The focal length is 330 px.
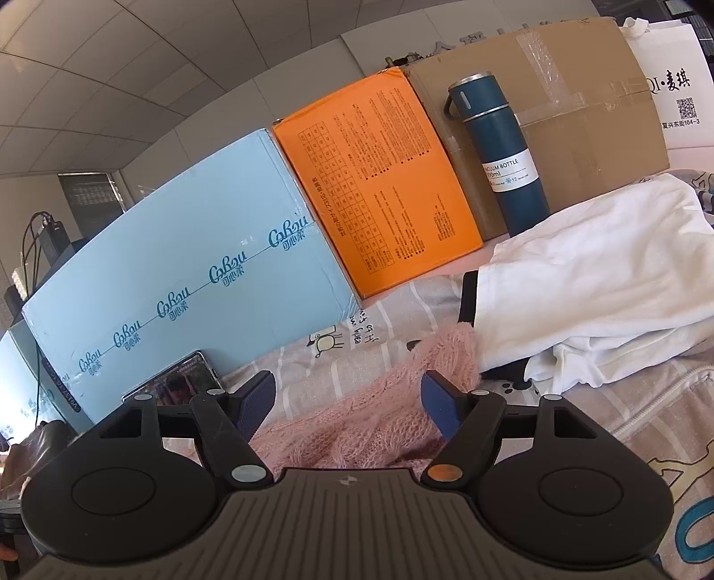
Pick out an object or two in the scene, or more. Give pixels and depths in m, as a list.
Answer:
- brown cardboard box [580,125]: 0.359 m
- orange box [379,178]: 0.438 m
- white garment [602,267]: 0.212 m
- dark blue flask [499,151]: 0.339 m

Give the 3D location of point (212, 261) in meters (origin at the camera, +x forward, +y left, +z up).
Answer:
(0.396, 0.167, 0.045)

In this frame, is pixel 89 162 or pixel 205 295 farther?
pixel 89 162

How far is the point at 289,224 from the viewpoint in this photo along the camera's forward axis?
16.04 inches

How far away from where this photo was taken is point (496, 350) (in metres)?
0.20

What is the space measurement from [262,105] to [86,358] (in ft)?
13.18

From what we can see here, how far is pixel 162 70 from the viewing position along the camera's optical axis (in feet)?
7.11

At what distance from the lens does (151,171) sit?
3.67 meters

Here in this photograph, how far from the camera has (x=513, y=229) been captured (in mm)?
388

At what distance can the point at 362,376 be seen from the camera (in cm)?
27.5

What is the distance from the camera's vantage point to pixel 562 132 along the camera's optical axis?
1.220ft

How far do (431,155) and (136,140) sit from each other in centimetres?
425.6

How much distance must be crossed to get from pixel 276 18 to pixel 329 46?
121.6 cm

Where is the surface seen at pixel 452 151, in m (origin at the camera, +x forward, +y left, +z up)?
(0.417, -0.149, 0.204)

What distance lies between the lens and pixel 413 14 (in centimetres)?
307.0

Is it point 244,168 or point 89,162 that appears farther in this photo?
point 89,162

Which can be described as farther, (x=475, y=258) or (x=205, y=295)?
(x=475, y=258)

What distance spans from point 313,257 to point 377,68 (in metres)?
4.04
